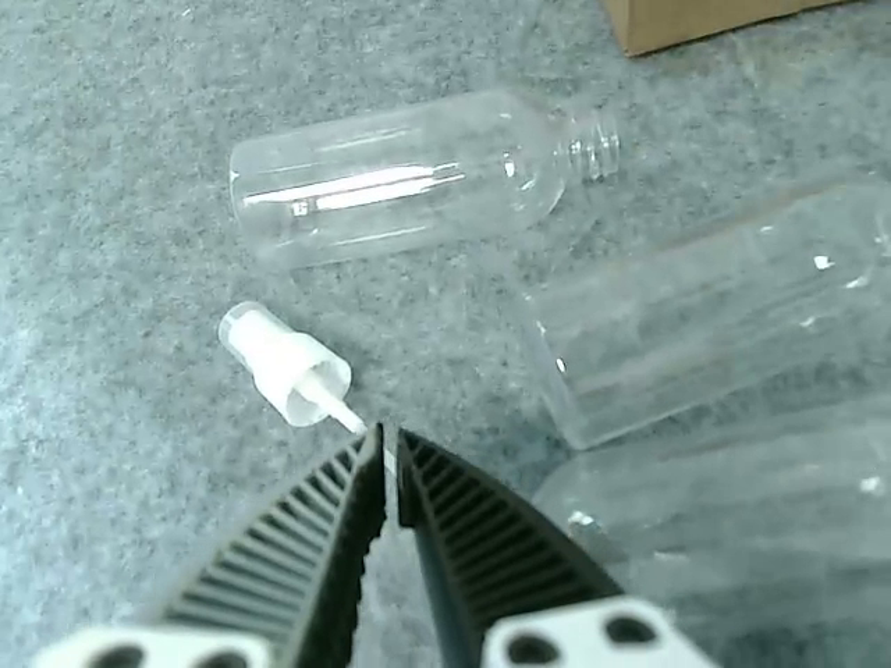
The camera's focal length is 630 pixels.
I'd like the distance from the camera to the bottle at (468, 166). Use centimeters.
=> About 19.9 cm.
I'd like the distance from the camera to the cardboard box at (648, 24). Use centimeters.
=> About 19.7 cm.
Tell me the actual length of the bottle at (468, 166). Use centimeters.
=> About 13.0 cm.
